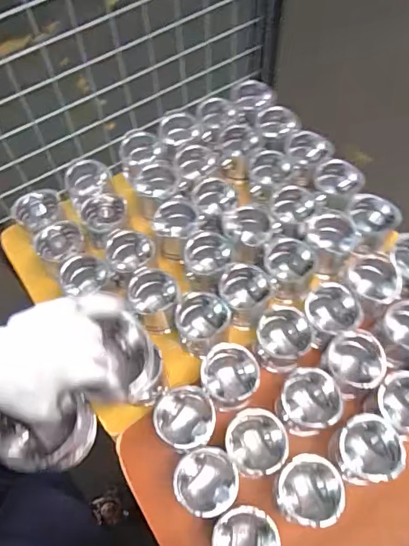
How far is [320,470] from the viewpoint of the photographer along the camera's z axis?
64.9 centimetres

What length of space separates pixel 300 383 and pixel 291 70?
1082 millimetres

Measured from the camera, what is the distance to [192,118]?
40.15 inches

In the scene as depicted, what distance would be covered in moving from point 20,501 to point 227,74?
883 millimetres

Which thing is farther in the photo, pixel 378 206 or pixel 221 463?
pixel 378 206

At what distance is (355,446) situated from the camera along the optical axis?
2.239ft

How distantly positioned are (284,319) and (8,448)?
0.479 metres

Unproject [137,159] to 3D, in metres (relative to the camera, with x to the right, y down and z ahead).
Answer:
(-0.140, -0.232, 0.980)

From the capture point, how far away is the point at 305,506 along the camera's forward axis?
2.108 ft

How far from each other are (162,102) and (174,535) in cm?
79.8

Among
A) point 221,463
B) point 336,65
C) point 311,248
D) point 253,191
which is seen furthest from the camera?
point 336,65

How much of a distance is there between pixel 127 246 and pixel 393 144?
1.136 metres

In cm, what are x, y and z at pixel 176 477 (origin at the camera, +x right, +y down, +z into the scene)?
(-4.0, 29.8, 63.0)

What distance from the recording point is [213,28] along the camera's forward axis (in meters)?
0.905

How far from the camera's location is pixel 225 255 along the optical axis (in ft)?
2.748

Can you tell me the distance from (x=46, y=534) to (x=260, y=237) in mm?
588

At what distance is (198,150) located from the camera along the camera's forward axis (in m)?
0.958

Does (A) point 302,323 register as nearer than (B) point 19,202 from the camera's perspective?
Yes

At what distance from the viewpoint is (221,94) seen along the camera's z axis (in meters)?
1.031

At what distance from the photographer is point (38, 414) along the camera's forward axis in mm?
401

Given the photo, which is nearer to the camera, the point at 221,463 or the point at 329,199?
the point at 221,463

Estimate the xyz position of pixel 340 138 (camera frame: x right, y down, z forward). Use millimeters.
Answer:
(469, -456, 1626)

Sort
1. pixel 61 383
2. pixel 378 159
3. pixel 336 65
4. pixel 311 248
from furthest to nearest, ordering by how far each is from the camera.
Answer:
1. pixel 378 159
2. pixel 336 65
3. pixel 311 248
4. pixel 61 383
